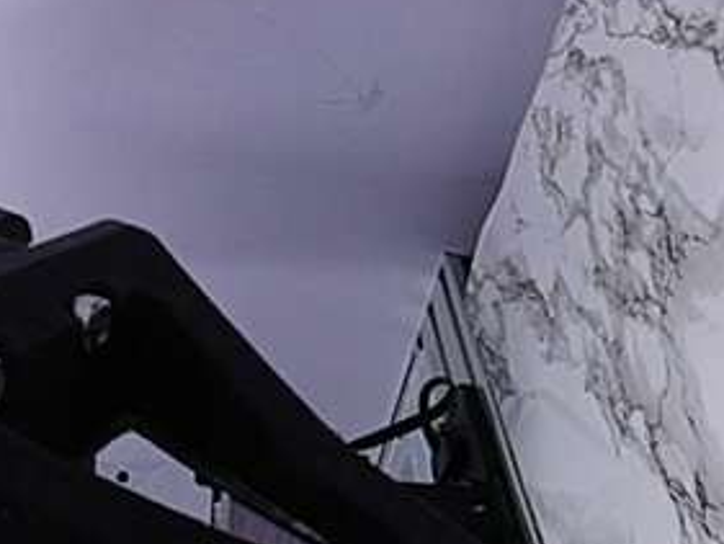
**How far does the camera sit from the spot at pixel 94,199 in centimeters? Answer in a sentence.**
The distance between the camera and the spot at pixel 94,199 comes out to 57.7 cm.

**Say whether the spot at pixel 395,228 sits closer to the lens than the spot at pixel 689,266 does. (yes/no)**
no

**Let me know whether the spot at pixel 271,341 is farther from the camera than 50 cm. (yes/no)**
yes

**Using depth, how far is the spot at pixel 271,341 from the spot at pixel 359,326 in centimeters? Answer in a sentence.**
The spot at pixel 359,326 lies at a distance from the spot at pixel 271,341 of about 6.6 cm.

**Depth of the spot at pixel 691,418 from the viewer in centimeters? Answer in a sentence.**
Relative to the camera, the spot at pixel 691,418 sits at a depth of 29.1 cm.

**I want to know how far the spot at pixel 691,418 is from the spot at pixel 601,527. Report lengths in centimeters. Answer in a sentence.**
Measured point to point, the spot at pixel 691,418 and the spot at pixel 601,527 are 7.5 cm apart.

**Which of the spot at pixel 359,326 or the spot at pixel 601,527 is the shorter distance from the camera? Answer in a sentence.**
The spot at pixel 359,326 and the spot at pixel 601,527 differ in depth, and the closer of them is the spot at pixel 601,527.

